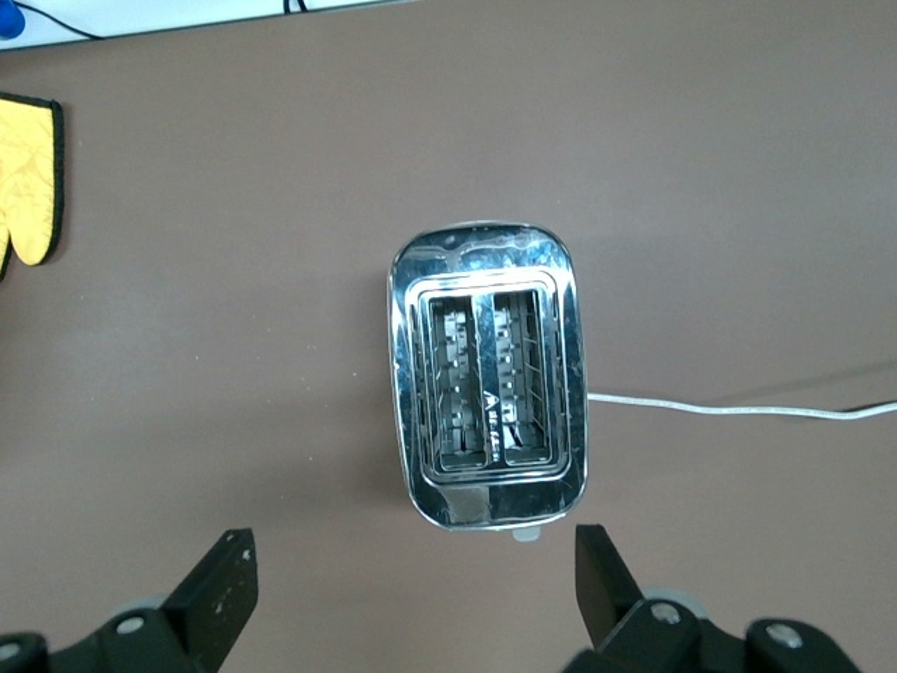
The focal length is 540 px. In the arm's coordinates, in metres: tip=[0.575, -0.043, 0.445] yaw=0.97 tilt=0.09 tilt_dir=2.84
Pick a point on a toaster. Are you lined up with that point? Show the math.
Toaster: pixel (489, 377)
Spot straight below the gripper: (448, 388)
Error right in the image: about 0.036 m
Error up in the image: about 0.020 m
Image right, in the arm's axes = (cos(yaw), sin(yaw)) = (cos(0.97), sin(0.97)) = (0.565, 0.825)
Image up, in the arm's axes = (-sin(yaw), cos(yaw)) = (-0.825, 0.565)
Move = error right * image right + error up * image up = 0.036 * (0.565, 0.825) + 0.020 * (-0.825, 0.565) = (0.004, 0.041) m
New position = tip + move = (0.575, -0.043) + (0.004, 0.041) = (0.579, -0.002) m
Length of the move = sqrt(0.004^2 + 0.041^2) = 0.041 m
Lined up (within 0.02 m)? 0.041 >= 0.02, so no
